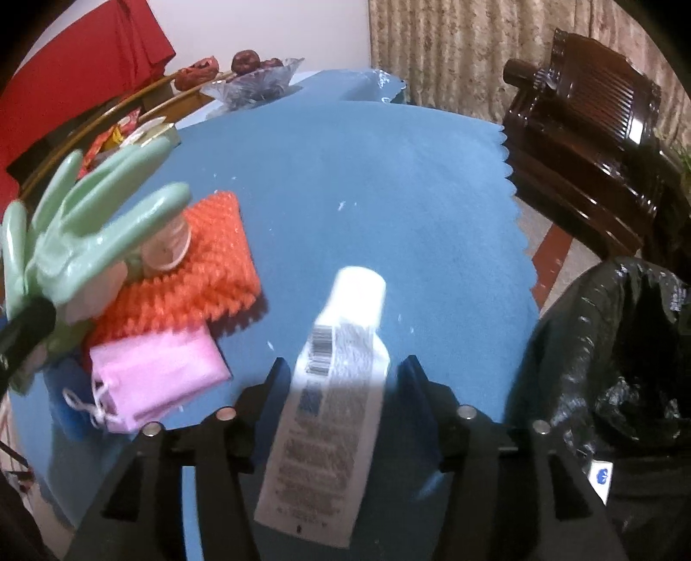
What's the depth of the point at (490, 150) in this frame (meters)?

0.241m

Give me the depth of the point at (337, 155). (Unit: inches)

9.8in

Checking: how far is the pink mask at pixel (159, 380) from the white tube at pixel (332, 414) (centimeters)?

8.9cm

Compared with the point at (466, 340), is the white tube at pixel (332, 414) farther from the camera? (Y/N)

N

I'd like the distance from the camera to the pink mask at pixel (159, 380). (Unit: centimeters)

10.4cm

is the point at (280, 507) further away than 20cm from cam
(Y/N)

N

